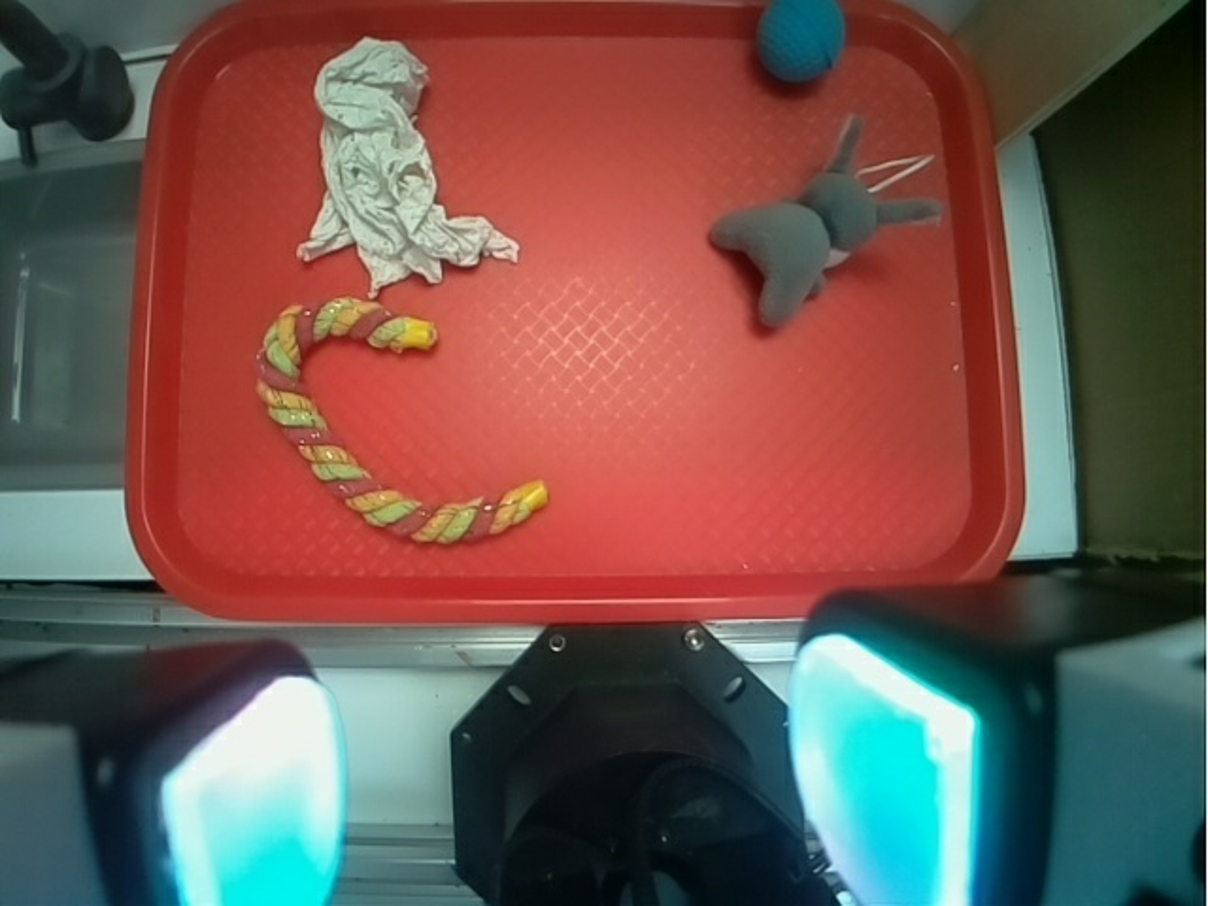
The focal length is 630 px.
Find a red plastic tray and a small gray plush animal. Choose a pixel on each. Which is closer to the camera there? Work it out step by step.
Red plastic tray: at (567, 546), depth: about 29.7 cm
Small gray plush animal: at (805, 238), depth: about 26.9 cm
Comparison: 26.9 < 29.7
Closer: small gray plush animal
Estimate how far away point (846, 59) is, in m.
0.313
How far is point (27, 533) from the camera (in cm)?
30.0
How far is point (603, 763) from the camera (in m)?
0.209
